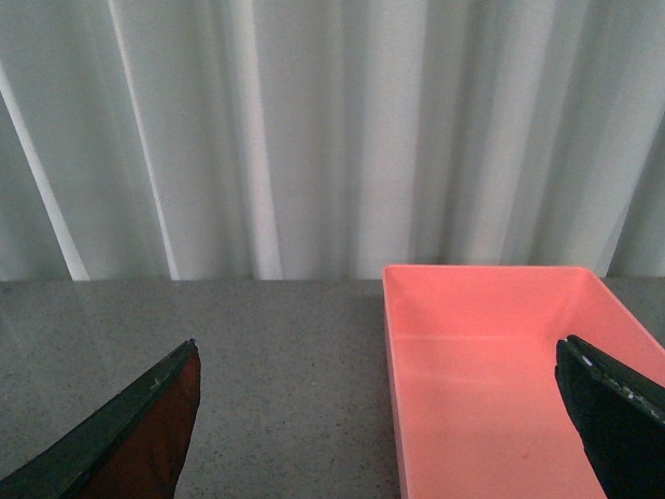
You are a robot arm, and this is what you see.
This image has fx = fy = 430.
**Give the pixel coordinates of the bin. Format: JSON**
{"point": [494, 389]}

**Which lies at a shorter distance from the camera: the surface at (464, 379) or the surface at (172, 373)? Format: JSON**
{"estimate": "surface at (172, 373)"}

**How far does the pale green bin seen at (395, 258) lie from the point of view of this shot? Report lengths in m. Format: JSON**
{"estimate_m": null}

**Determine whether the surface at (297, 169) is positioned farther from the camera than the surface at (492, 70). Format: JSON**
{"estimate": true}

